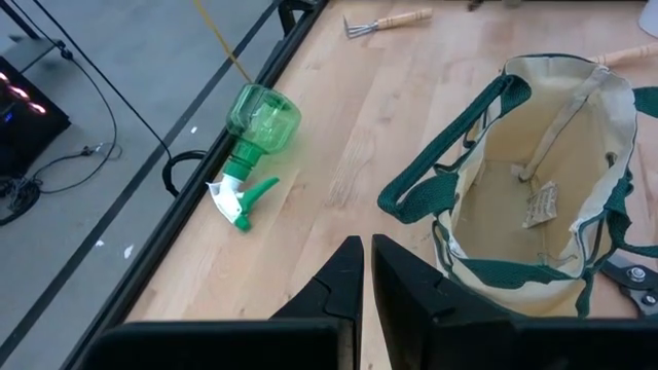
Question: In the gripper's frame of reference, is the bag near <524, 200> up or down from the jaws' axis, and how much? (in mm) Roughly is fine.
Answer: down 78 mm

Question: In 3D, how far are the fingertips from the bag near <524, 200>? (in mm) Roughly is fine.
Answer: around 313 mm

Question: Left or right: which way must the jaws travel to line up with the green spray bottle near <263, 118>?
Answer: left

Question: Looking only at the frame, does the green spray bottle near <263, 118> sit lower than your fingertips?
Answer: no

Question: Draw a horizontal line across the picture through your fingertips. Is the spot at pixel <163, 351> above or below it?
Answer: below

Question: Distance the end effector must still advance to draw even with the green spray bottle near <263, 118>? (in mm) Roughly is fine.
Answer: around 317 mm

